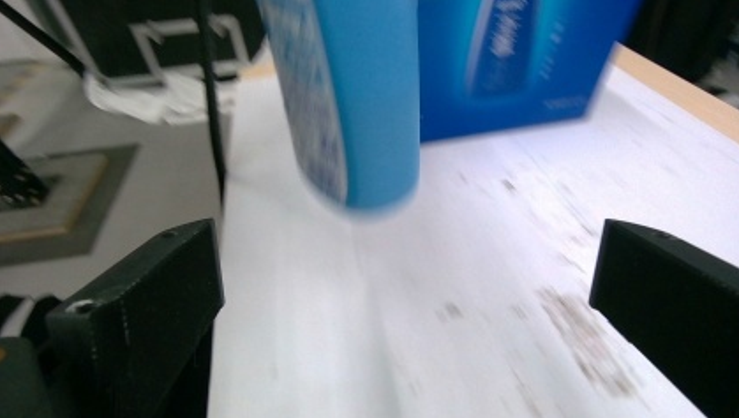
checking depth order, pixel [62, 238] or the bottle near [355, 96] nearer the camera?

the bottle near [355, 96]

How far does the camera sit from pixel [485, 261]?

11.4 inches

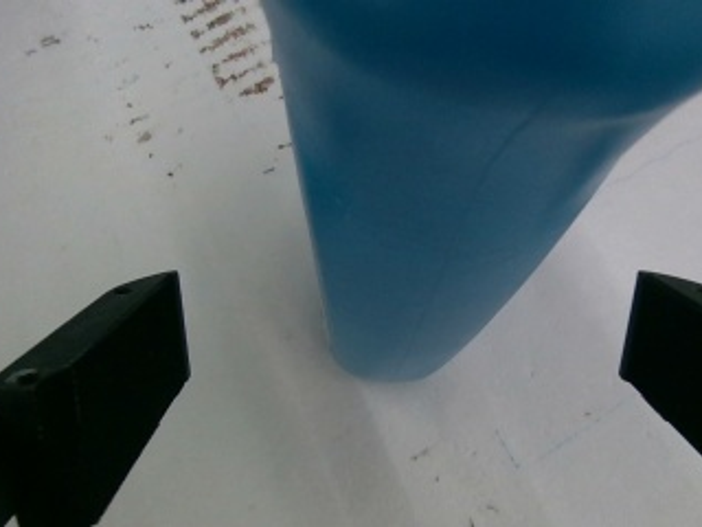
checking depth order, pixel [198, 431] or pixel [36, 218] nearer the camera?

pixel [198, 431]

How far does the camera sit from pixel [257, 86]?

8.6 inches

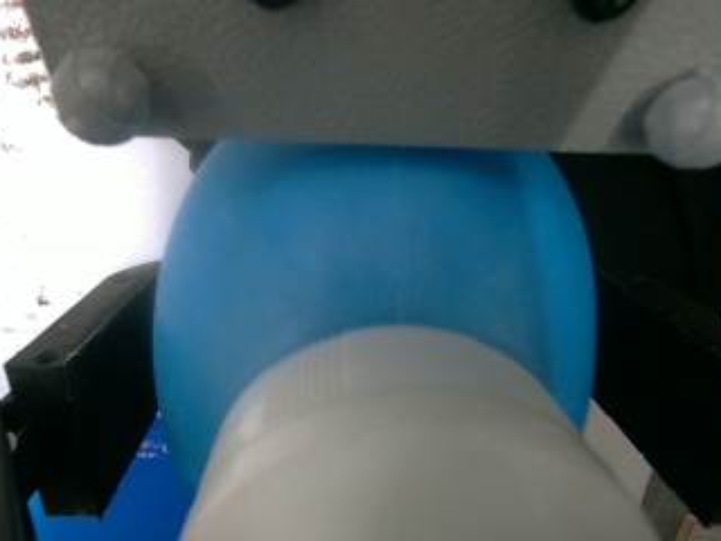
checking depth order, pixel [91, 222] or the pale grey cap near [411, 440] nearer the camera?

the pale grey cap near [411, 440]

How far does the camera sit from the blue bottle near [377, 280]?

2.6 inches

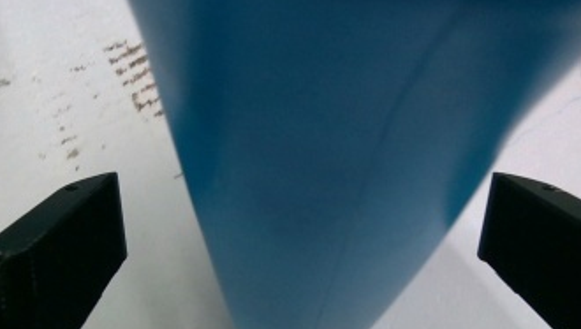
checking depth order, pixel [398, 299] or pixel [557, 250] nearer the camera?

pixel [557, 250]

How far does the camera sit from pixel [29, 67]?

8.7 inches

